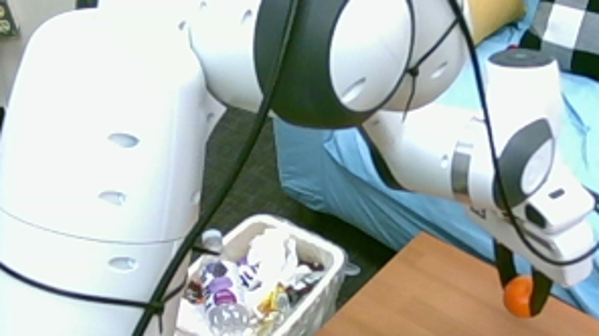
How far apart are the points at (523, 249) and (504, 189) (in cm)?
20.0
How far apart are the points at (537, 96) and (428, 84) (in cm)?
25.0
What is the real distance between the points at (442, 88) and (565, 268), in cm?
36.3
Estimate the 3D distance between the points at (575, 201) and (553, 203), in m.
0.024
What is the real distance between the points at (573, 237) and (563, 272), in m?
0.047
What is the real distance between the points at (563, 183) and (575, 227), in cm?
5.1
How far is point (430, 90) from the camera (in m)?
0.581
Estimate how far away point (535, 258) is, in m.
0.932
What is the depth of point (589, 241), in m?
0.871
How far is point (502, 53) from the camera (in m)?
0.806
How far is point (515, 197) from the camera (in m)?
0.772
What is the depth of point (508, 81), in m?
0.785
